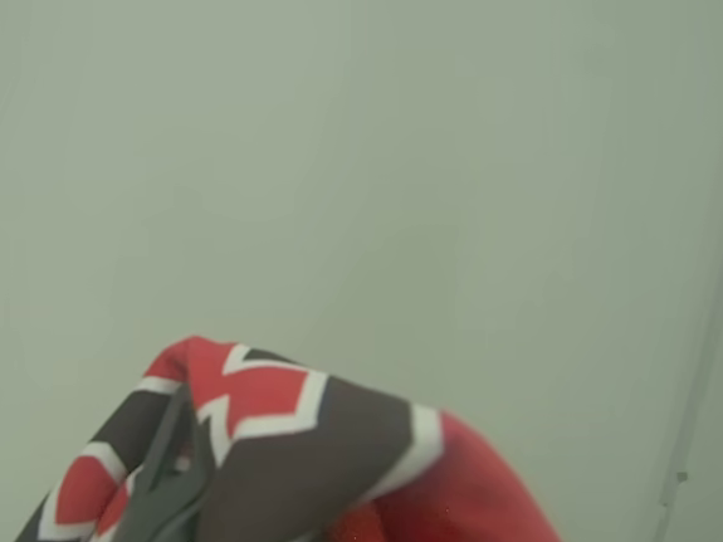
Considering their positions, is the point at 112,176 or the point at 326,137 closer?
the point at 112,176

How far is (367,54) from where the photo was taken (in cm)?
61.4

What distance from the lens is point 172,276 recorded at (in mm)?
535

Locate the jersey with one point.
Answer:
(340, 464)

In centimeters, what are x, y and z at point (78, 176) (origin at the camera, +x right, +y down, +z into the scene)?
(-23.2, -8.1, 48.5)

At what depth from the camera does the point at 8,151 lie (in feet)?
1.470

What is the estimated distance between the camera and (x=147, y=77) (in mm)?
503

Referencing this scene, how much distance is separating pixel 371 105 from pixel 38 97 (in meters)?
0.306

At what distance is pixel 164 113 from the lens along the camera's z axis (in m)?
0.515

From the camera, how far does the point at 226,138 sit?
0.546 metres

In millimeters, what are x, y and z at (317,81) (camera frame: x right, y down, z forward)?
(-43, -172, 588)

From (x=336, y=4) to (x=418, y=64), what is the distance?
0.332 ft

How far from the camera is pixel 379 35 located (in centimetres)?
61.9

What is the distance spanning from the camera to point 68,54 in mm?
465

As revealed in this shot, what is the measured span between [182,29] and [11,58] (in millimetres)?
141

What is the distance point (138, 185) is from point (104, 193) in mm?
30
